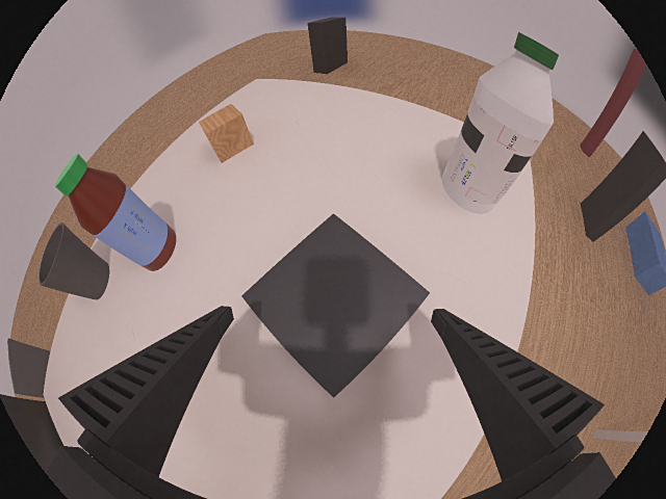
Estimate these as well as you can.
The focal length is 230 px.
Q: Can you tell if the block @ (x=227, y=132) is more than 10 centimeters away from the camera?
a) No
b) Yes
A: b
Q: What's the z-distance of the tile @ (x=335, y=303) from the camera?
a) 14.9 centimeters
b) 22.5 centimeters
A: a
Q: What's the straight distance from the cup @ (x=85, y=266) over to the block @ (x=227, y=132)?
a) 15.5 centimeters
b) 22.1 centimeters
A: b
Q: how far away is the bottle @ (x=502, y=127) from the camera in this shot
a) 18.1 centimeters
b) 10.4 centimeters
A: b
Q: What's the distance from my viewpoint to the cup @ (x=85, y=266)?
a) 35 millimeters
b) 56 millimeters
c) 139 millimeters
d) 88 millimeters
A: c
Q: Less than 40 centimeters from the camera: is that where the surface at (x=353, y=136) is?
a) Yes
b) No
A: a
